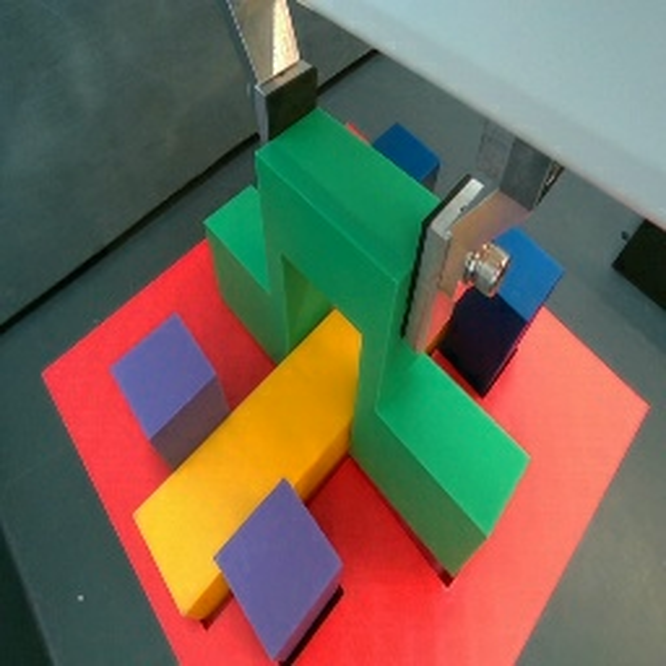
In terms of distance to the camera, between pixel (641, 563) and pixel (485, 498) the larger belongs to pixel (641, 563).
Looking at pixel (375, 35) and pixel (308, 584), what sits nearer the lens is pixel (375, 35).
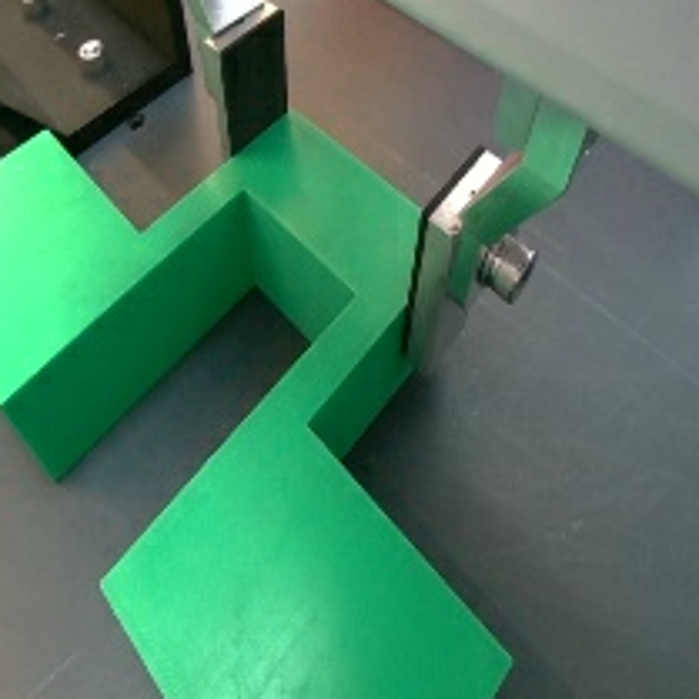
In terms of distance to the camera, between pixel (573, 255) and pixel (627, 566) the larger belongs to pixel (573, 255).
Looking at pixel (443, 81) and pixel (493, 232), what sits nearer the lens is pixel (493, 232).
